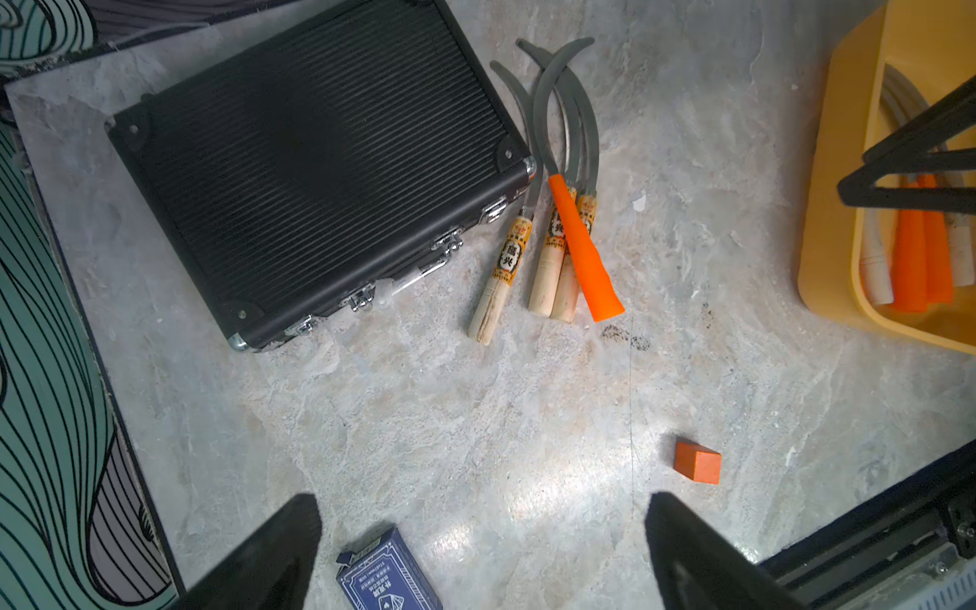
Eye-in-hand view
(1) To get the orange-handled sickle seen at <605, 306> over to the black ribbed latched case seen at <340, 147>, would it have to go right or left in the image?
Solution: Left.
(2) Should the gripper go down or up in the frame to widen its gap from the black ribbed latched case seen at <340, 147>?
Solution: Down.
